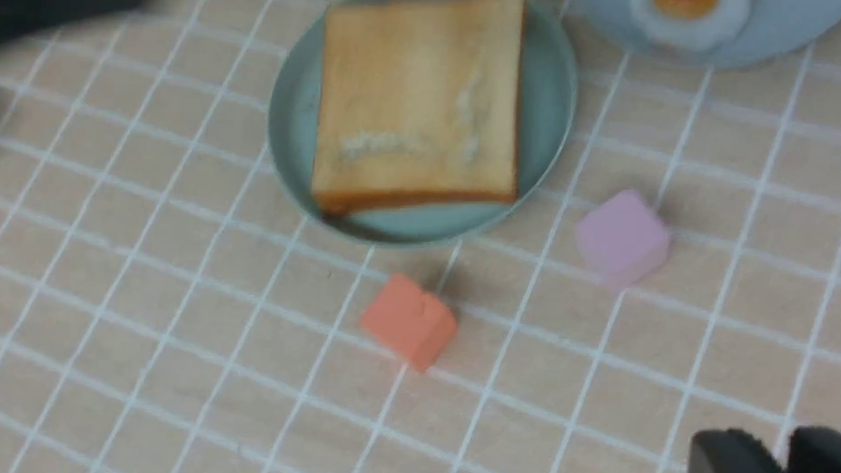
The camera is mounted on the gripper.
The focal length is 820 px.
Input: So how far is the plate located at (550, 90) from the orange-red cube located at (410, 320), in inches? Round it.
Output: 7
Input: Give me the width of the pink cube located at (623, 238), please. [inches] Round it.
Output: 2
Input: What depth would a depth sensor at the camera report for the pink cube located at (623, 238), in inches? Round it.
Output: 17
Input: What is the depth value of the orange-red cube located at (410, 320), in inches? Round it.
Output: 17
